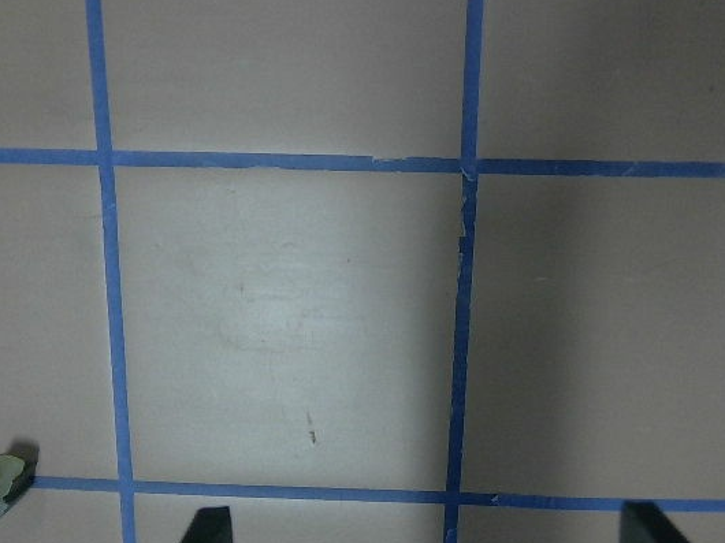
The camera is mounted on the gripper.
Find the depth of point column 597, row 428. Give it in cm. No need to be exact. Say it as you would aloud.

forty-four centimetres

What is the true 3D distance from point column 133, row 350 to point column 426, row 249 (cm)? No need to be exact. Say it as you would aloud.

twenty-two centimetres

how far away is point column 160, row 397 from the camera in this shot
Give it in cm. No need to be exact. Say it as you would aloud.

forty-six centimetres

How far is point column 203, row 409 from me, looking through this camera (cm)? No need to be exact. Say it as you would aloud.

forty-six centimetres

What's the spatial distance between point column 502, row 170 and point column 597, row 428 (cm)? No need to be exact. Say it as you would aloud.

twenty centimetres

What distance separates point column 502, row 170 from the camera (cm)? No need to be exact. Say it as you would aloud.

forty-one centimetres

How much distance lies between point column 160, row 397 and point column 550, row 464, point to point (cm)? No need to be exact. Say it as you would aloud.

twenty-eight centimetres

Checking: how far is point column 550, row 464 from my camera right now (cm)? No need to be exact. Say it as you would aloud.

forty-five centimetres

